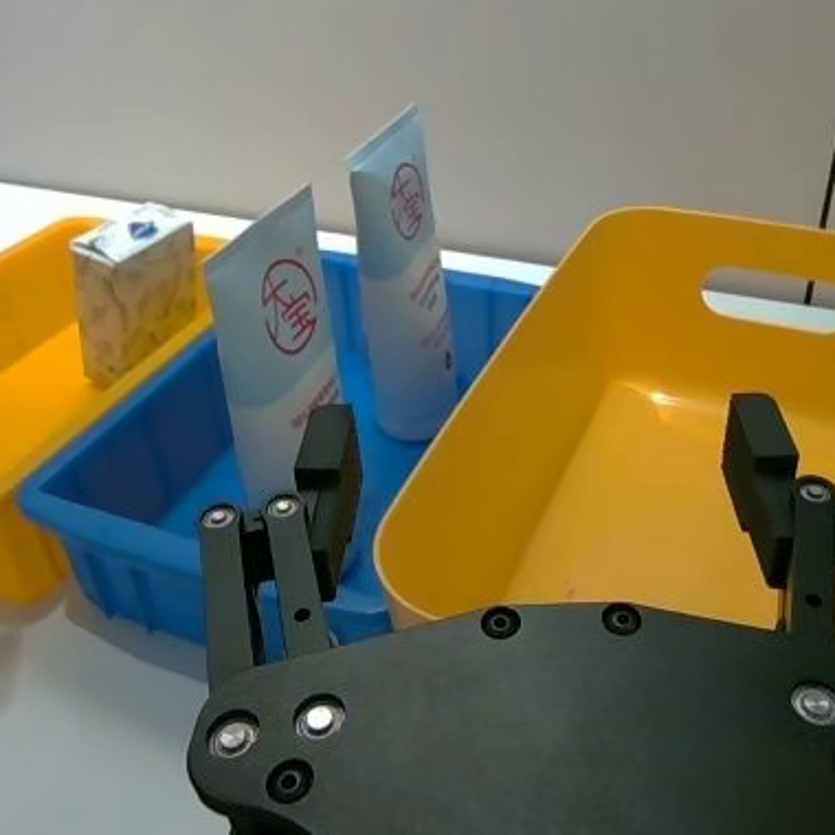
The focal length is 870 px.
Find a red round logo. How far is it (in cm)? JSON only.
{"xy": [291, 304], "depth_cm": 33.0}
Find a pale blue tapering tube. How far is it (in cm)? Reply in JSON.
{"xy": [401, 264], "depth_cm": 40.9}
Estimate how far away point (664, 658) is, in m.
0.115
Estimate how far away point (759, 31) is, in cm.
50.3
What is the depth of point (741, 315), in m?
0.583
